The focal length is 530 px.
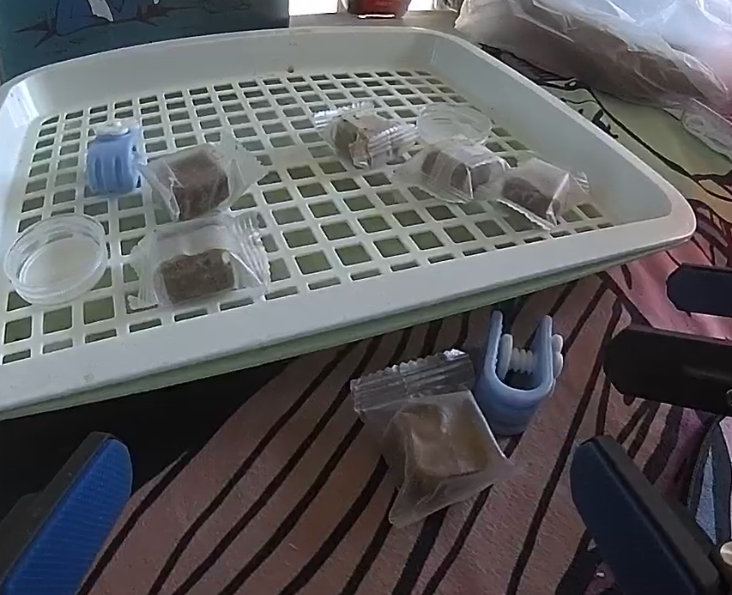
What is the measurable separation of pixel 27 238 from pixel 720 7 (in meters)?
0.538

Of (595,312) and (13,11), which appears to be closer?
(595,312)

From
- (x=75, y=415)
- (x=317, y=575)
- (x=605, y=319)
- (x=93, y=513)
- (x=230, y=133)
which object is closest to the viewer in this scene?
(x=93, y=513)

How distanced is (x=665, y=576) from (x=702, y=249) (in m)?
0.238

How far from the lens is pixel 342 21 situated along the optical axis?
0.484 metres

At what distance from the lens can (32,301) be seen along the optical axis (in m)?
0.159

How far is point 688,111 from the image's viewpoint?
35.8 centimetres

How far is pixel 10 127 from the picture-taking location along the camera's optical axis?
0.749 feet

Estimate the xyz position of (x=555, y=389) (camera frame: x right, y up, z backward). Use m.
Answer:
(0.067, -0.032, -0.175)

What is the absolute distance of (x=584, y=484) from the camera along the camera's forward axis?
3.88 inches

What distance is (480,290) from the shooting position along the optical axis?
0.505ft

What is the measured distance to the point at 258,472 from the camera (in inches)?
5.64

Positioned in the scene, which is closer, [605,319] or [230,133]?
[605,319]

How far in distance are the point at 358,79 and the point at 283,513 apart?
0.277m

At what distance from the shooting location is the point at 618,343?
0.127 m

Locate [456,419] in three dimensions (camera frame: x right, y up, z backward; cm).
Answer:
(2.5, -3.3, -14.1)

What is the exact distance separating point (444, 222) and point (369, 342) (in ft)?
0.217

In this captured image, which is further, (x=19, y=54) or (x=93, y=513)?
(x=19, y=54)

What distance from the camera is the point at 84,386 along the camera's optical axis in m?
0.115

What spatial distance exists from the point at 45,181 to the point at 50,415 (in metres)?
0.130

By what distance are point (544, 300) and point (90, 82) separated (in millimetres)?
283

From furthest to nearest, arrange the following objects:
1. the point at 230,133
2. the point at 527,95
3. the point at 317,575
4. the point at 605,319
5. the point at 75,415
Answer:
1. the point at 527,95
2. the point at 230,133
3. the point at 605,319
4. the point at 75,415
5. the point at 317,575

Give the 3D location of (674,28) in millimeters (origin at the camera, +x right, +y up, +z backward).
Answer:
(280, 238, -371)
